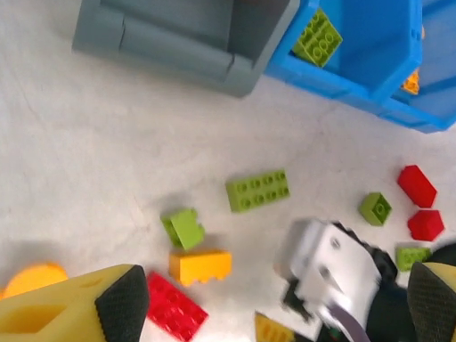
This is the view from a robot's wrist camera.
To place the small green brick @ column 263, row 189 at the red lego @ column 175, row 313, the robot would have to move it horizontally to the left in the image.
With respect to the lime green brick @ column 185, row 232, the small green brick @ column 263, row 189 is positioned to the right in the frame.
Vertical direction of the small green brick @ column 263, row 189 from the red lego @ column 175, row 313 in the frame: up
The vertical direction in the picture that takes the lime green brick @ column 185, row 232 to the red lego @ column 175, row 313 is down.
